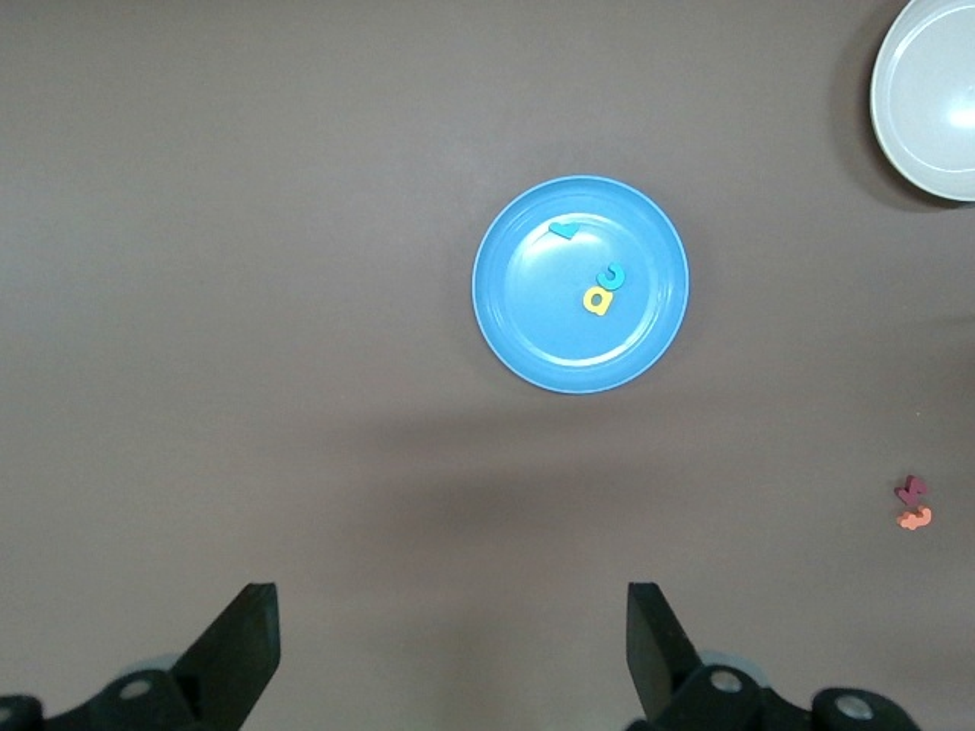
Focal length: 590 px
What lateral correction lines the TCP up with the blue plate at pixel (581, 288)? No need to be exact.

Something like 9 cm to the right.

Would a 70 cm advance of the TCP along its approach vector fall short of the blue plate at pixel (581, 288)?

nope

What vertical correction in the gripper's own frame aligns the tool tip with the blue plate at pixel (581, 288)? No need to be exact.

Move 11 cm up.

